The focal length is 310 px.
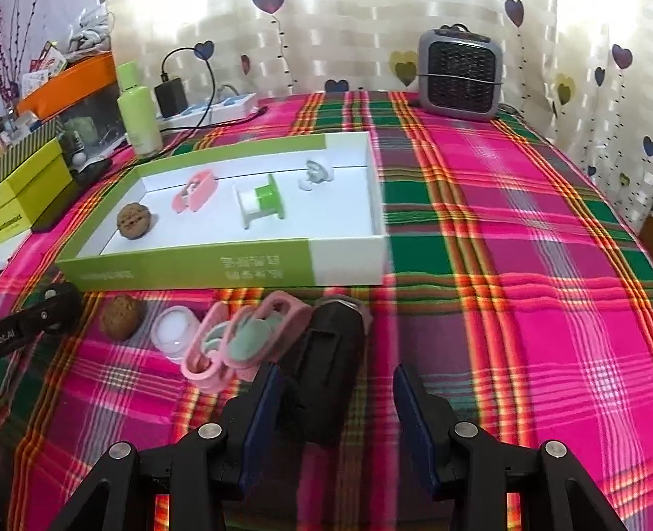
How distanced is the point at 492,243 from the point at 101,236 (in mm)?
316

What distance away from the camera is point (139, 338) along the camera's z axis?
6.41 inches

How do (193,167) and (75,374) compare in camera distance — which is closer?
(75,374)

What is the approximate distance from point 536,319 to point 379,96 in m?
0.46

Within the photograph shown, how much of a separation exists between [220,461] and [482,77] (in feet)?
1.52

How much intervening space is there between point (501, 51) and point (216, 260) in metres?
0.43

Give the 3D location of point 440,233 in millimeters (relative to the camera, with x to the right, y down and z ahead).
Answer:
(77, -23, 202)

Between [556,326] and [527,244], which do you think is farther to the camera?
[527,244]

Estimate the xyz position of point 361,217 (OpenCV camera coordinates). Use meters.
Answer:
(0.024, -0.034, 0.219)

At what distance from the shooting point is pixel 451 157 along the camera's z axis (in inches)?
11.30

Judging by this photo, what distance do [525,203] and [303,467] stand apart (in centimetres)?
25.5

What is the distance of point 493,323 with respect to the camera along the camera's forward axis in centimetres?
14.8

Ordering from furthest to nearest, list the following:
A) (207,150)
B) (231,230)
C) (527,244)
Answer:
(207,150), (231,230), (527,244)

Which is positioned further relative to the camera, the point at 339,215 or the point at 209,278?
the point at 339,215

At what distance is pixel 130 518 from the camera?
0.134 feet

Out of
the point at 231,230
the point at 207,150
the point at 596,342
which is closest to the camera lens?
the point at 596,342

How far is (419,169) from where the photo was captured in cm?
26.8

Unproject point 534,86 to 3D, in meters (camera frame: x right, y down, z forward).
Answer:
(0.401, -0.364, 0.439)

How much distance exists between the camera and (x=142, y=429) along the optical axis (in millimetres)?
122

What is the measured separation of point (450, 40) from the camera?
12.12 inches

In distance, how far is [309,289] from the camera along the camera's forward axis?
17.6cm

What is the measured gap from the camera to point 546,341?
0.13 m

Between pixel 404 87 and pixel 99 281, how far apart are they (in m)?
0.58
